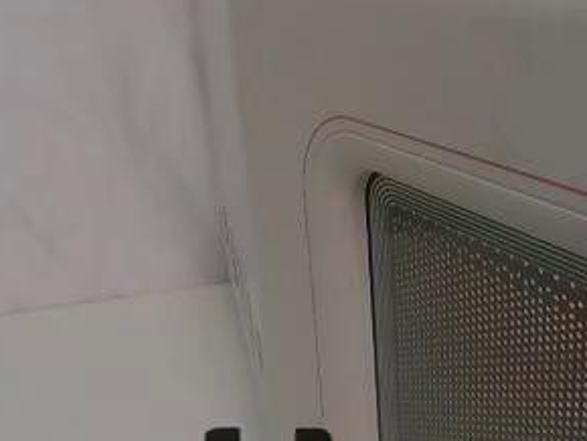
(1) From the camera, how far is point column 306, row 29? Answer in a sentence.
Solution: The camera sees point column 306, row 29 at a depth of 22 cm.
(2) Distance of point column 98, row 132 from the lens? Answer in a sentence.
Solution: The distance from the camera to point column 98, row 132 is 55 cm.
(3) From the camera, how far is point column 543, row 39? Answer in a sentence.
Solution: The camera sees point column 543, row 39 at a depth of 15 cm.
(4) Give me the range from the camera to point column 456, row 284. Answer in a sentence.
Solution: The range from the camera to point column 456, row 284 is 20 cm.
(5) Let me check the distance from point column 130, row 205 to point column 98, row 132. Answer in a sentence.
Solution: The vector from point column 130, row 205 to point column 98, row 132 has a length of 6 cm.
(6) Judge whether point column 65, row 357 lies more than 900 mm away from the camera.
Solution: No
